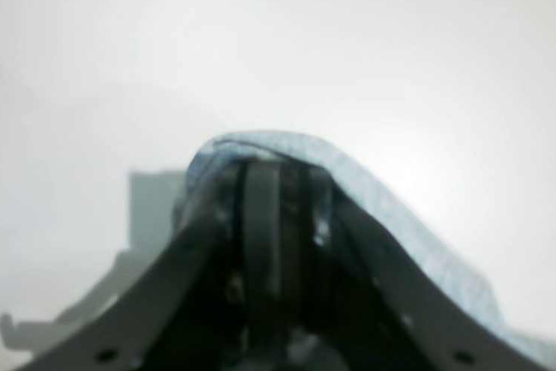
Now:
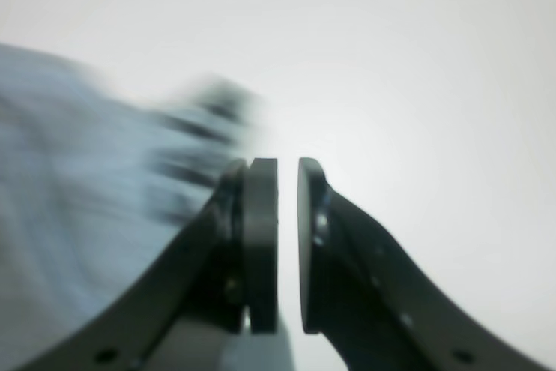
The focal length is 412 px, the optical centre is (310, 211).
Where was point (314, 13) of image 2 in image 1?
out of view
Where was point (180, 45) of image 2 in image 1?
[530, 202]
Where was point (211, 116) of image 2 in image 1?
moved
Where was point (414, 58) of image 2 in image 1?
out of view
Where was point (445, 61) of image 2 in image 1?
out of view
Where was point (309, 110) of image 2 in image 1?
out of view
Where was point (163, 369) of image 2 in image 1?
on the gripper
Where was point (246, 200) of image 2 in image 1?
on the gripper
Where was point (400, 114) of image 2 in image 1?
out of view
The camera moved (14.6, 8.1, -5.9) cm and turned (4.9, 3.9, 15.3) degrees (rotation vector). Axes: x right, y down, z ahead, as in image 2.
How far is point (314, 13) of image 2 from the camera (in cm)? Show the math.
Same point in image 1: out of view, so can't triangulate
Depth by eye ≈ 23.5 cm
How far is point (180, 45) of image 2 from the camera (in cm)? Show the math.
Same point in image 1: (530, 202)
Lens distortion: small
Corrected for the turn = (530, 202) rotated by (-4.9, -3.9, -15.3) degrees = (490, 185)
Shift in x = 490 - 180 = 310 px
Pixels from centre = 490 - 310 = 180 px
Depth = (focal length × move right - pixels from centre × move ahead) / shift = (412 × 14.6 - 180 × (-5.9)) / 310 = (6015.2 - (-1062)) / 310 = 7077.2 / 310 = 22.8 cm
